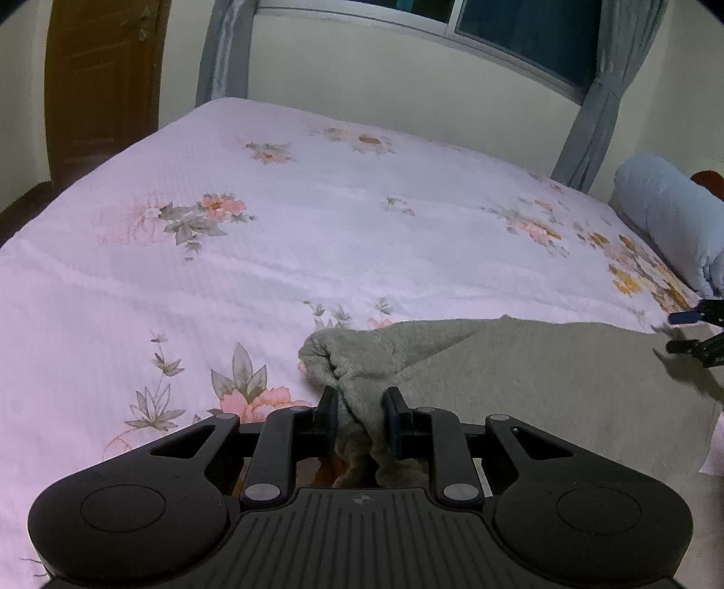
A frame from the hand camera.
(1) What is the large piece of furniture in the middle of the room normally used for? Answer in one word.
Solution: Sleeping
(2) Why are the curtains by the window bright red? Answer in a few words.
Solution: They aren't red; they're grey.
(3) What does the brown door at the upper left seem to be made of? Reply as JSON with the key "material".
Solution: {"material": "wood"}
(4) How far from the camera would you say the spot at x=534, y=376 is (meters)?
Solution: 0.240 m
(5) Depth-wise, which is further back, point x=462, y=309 or the flowered bedsheet at x=316, y=226?
Solution: the flowered bedsheet at x=316, y=226
